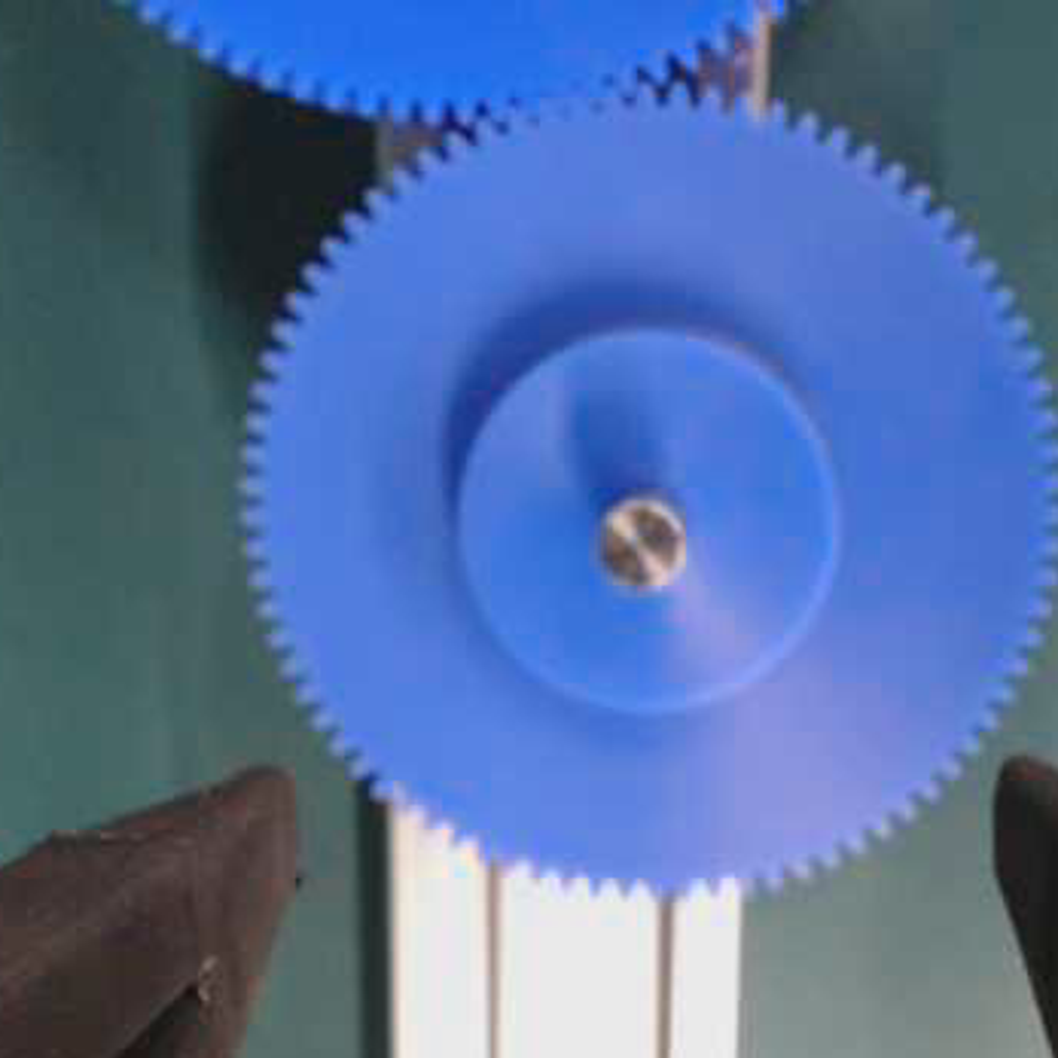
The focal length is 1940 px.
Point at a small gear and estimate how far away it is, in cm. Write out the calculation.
Location: (657, 428)
Edge pixels: (247, 457), (1055, 532)
Apparent span = √((1055 − 247)² + (532 − 457)²) = 811 px
Real span ≈ 11.8 cm
Distance = focal length × real span / apparent span = 1940 × 11.8 / 811 = 28.2 cm
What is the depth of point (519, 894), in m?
0.33
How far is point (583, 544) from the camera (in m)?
0.28
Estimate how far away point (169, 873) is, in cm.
13.2
